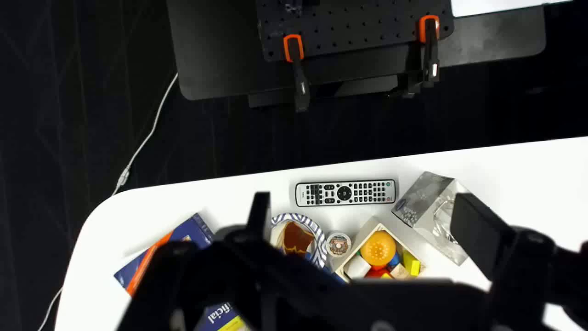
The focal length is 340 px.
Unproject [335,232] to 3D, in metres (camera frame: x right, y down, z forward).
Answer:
(0.076, 0.129, 0.660)

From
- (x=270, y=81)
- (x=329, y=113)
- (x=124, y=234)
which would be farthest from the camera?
(x=329, y=113)

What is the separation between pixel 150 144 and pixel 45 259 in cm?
71.5

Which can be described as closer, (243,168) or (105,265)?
(105,265)

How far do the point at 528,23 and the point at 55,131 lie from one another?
5.561 ft

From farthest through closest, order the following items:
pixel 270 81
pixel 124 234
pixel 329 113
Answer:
1. pixel 329 113
2. pixel 124 234
3. pixel 270 81

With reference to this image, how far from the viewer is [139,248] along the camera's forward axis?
70.2cm

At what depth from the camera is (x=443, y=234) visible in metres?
0.570

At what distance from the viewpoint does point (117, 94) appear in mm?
1444

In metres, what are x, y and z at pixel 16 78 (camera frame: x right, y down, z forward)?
(-1.209, -0.381, 1.454)

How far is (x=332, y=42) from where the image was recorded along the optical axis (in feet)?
1.732

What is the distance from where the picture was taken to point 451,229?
0.161 metres

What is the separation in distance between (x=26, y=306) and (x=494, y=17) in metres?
2.014

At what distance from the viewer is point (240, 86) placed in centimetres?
54.5

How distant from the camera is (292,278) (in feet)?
0.291

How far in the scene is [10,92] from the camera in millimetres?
1459

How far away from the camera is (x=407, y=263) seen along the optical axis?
0.672 metres

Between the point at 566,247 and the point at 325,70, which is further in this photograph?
the point at 566,247

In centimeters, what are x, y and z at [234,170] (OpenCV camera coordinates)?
(-26.4, 1.5, 143.5)

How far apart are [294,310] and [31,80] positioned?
1.830 meters

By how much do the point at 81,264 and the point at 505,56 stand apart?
0.888m

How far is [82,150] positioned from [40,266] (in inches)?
22.03

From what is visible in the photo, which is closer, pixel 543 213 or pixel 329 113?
pixel 543 213
